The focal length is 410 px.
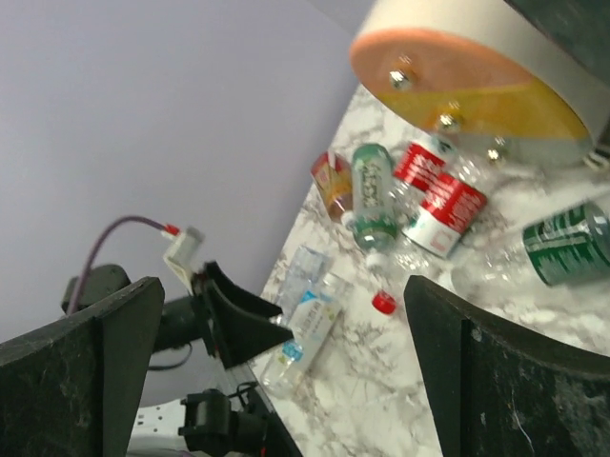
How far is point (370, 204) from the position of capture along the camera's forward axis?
2.004ft

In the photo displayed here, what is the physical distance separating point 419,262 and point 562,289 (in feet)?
0.625

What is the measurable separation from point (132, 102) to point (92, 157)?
0.129 metres

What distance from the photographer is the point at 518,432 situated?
7.4 centimetres

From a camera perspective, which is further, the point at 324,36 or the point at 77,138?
the point at 324,36

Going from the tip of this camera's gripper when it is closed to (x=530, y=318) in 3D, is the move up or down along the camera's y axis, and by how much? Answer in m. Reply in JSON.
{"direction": "down", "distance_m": 0.071}

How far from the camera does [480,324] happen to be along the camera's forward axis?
9.6 cm

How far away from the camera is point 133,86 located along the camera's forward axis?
0.778 m

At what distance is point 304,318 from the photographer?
25.11 inches

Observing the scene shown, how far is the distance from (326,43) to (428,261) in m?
0.595

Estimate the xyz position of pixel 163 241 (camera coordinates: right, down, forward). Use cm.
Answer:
(-29.4, 2.7, 85.3)

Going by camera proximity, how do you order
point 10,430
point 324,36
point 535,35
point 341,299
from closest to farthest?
1. point 10,430
2. point 535,35
3. point 341,299
4. point 324,36

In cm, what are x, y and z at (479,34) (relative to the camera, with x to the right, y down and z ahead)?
(12.3, -13.7, 29.1)

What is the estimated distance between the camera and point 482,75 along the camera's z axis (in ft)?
1.045

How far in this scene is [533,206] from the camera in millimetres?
456

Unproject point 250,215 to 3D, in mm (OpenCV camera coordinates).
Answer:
(-122, -28, 920)

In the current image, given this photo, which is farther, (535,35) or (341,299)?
(341,299)

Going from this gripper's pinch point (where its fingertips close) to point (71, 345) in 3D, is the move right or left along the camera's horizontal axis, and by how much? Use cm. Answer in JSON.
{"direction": "left", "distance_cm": 4.2}

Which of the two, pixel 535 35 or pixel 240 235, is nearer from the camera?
pixel 535 35

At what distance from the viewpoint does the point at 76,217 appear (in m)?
0.780

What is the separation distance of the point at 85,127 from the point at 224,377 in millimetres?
586

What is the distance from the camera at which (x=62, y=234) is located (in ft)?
2.547

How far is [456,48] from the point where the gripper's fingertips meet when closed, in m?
0.248

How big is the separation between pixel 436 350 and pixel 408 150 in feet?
1.594

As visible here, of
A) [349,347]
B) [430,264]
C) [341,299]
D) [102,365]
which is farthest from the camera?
[341,299]

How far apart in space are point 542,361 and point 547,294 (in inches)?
15.41

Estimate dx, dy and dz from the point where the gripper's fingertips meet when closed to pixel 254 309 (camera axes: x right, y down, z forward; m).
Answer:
(-0.062, 0.094, 0.422)
